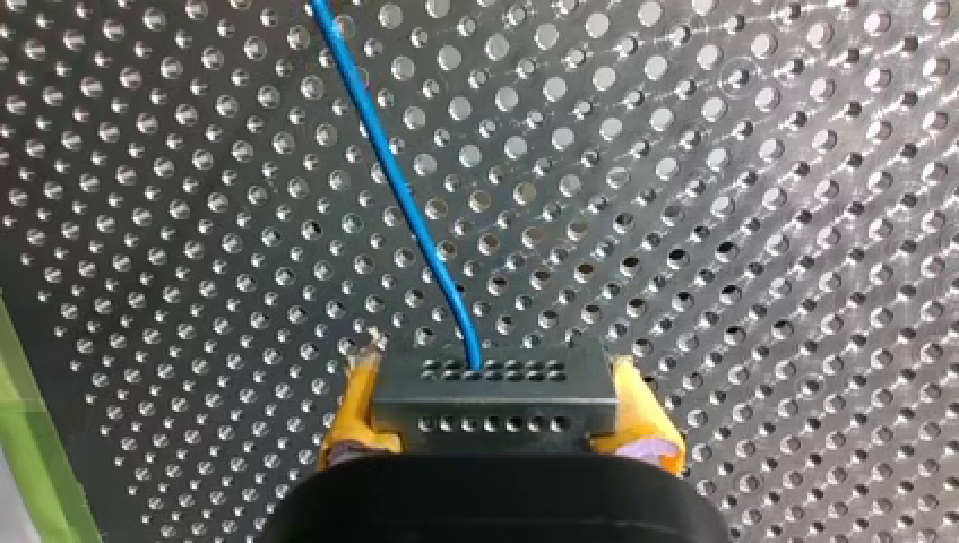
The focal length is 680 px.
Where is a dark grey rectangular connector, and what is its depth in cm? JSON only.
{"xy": [528, 406], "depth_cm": 11.3}
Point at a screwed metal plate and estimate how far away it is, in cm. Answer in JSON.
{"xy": [677, 157], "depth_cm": 28.0}
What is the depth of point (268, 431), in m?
0.361
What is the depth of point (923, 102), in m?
0.260
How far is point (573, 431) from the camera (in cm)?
11.5
